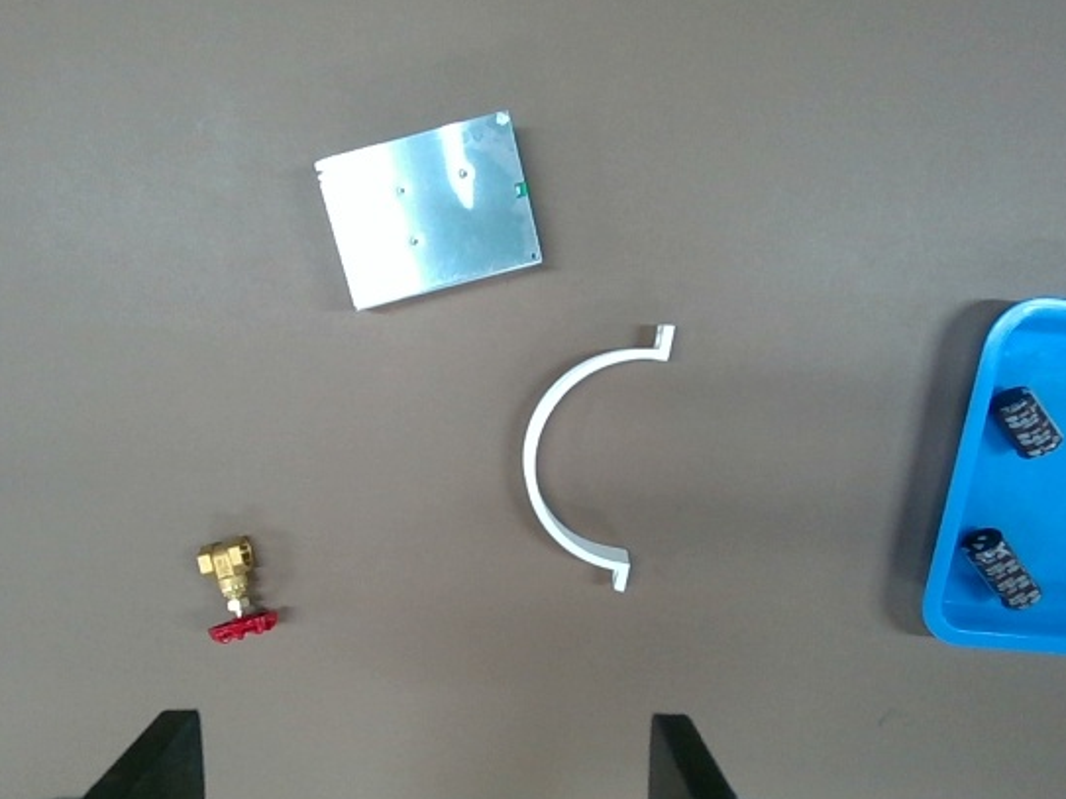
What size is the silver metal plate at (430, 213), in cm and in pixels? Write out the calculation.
Actual size ~ 13.0 cm
Opposite edges: (335, 235), (527, 185)
Apparent size = sqrt((527 - 335)**2 + (235 - 185)**2) = 198 px
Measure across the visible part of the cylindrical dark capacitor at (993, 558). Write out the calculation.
Actual size ~ 7.2 cm
Opposite edges: (974, 531), (1027, 607)
Apparent size = sqrt((1027 - 974)**2 + (607 - 531)**2) = 93 px
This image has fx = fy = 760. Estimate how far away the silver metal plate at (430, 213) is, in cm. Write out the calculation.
Distance from the camera = focal length * actual size / apparent size = 760 * 13.0 / 198 = 49.9 cm
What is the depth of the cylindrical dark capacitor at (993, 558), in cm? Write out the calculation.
Distance from the camera = focal length * actual size / apparent size = 760 * 7.2 / 93 = 58.8 cm
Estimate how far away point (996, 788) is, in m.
0.646
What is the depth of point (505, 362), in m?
0.559
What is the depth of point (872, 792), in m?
0.645
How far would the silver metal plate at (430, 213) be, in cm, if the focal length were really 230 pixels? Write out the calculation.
Distance from the camera = focal length * actual size / apparent size = 230 * 13.0 / 198 = 15.1 cm
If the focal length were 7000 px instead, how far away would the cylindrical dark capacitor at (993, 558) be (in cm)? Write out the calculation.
Distance from the camera = focal length * actual size / apparent size = 7000 * 7.2 / 93 = 541.9 cm
